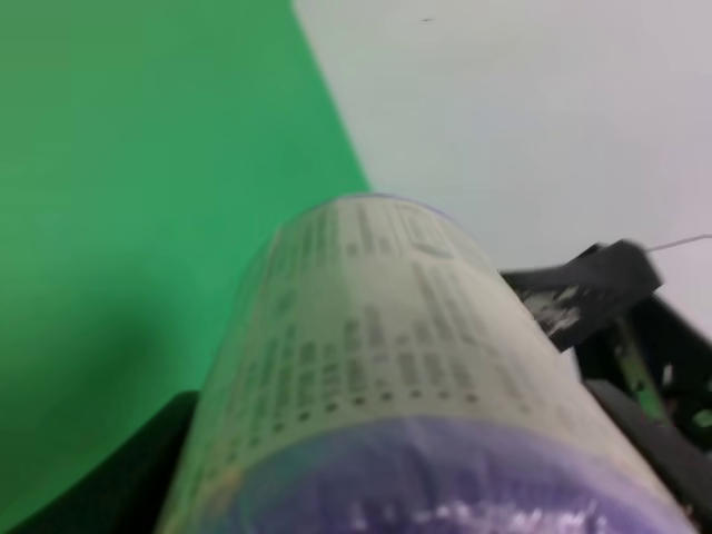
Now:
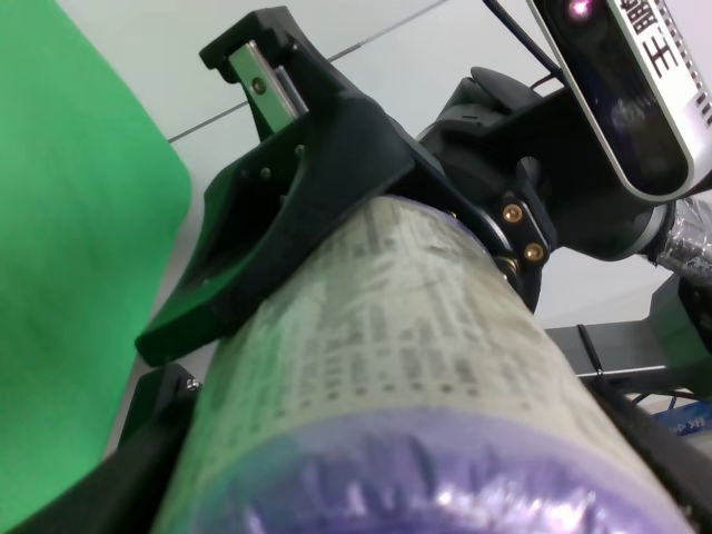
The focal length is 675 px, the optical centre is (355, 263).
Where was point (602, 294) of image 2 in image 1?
out of view
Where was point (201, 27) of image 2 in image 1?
[477, 223]
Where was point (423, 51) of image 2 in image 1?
[684, 277]
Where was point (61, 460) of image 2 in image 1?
out of view
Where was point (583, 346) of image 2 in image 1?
out of view
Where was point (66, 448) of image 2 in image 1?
out of view
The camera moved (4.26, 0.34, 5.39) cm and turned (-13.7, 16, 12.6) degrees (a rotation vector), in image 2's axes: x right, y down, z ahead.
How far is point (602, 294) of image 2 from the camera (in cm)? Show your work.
In image 1: out of view, so can't triangulate
Depth by eye: about 91.0 cm
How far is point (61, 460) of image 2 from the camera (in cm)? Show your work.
In image 1: out of view, so can't triangulate
Depth by eye: about 40.9 cm
